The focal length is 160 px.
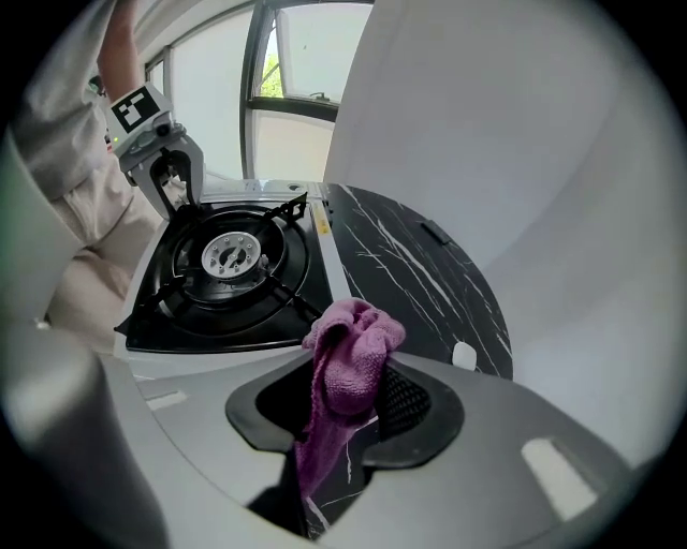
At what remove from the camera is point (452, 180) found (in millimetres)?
566

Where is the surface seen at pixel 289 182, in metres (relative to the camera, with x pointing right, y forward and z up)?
(-0.106, 0.281, 0.170)

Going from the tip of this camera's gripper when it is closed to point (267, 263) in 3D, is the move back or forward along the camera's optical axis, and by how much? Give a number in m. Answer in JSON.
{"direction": "forward", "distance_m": 0.067}

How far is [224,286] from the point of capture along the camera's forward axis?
5.70 inches

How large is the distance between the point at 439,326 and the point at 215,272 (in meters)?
0.357

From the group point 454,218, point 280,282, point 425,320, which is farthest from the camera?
point 454,218

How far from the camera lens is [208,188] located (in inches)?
8.57

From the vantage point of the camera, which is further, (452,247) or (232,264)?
(452,247)

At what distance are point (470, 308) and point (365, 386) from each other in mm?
373

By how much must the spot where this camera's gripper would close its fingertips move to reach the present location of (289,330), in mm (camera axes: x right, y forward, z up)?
(-42, 28, 0)

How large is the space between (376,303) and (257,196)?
26.8cm

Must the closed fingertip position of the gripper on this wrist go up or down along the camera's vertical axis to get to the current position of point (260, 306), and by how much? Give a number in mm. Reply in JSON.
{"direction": "up", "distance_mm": 21}

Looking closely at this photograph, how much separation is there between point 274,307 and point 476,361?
0.371m

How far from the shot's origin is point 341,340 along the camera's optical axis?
99mm

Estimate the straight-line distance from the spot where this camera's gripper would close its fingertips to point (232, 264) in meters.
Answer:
0.146

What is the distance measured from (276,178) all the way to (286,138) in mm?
391

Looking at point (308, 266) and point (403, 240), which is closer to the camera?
point (308, 266)

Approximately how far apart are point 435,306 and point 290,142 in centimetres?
139.9

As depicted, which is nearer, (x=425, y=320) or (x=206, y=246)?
(x=206, y=246)

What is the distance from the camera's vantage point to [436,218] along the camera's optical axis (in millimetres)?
709

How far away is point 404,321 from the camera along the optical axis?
0.263 meters

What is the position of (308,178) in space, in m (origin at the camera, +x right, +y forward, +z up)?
(-0.291, 1.193, 0.749)

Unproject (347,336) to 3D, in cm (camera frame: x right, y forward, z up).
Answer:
(0.2, 10.0, -4.2)

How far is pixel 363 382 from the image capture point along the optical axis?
0.280ft

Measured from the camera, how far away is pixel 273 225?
0.194 m

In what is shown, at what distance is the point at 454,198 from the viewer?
61.3 centimetres

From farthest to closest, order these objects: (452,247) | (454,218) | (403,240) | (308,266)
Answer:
(454,218) > (452,247) > (403,240) > (308,266)
